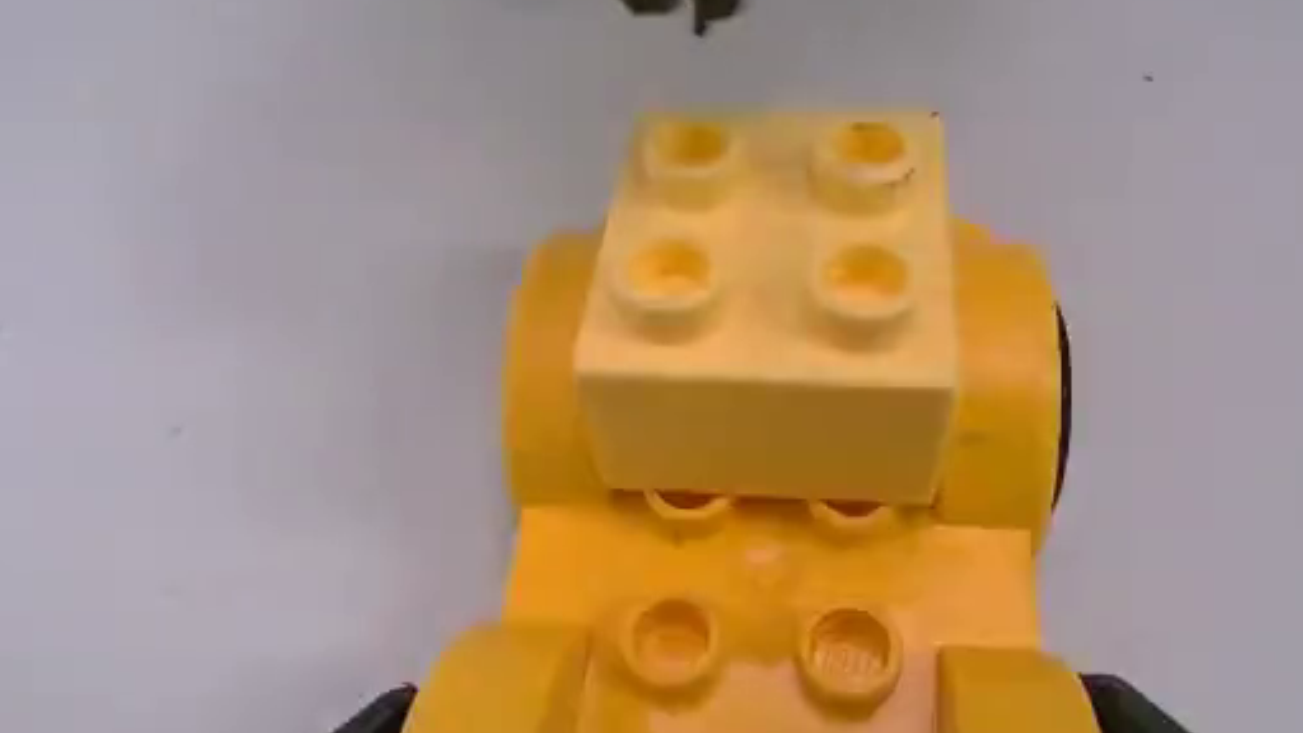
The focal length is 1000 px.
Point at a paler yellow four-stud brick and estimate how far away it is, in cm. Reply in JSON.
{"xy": [769, 355], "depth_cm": 8.5}
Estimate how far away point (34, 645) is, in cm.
11.4
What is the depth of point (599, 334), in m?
0.09
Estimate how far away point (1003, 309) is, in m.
0.10
